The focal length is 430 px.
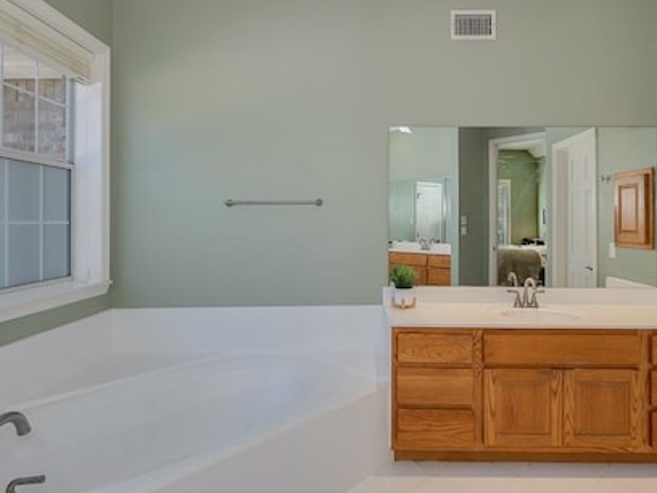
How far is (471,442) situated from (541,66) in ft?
7.18

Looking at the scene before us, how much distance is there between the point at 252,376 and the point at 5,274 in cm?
130

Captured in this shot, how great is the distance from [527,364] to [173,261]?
208 centimetres

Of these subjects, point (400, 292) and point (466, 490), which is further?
point (400, 292)

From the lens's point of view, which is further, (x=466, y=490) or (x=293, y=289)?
(x=293, y=289)

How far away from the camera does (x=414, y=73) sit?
259 centimetres

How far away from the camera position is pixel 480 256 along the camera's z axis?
266 centimetres

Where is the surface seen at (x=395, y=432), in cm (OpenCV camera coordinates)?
(34, 91, 219)

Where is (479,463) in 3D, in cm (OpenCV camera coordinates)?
(77, 109, 223)

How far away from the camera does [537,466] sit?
220cm

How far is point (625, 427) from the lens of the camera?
6.92 ft

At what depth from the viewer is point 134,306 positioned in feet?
8.97

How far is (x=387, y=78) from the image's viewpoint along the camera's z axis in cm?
260

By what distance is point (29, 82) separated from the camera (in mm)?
2299

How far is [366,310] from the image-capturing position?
106 inches

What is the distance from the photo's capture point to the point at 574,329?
2.11 m

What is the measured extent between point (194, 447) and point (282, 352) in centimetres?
68

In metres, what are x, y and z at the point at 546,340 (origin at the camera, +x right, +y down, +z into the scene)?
(1.08, 0.46, 2.12)

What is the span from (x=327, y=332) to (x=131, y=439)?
1.15m

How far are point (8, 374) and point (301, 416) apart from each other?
1.29 metres
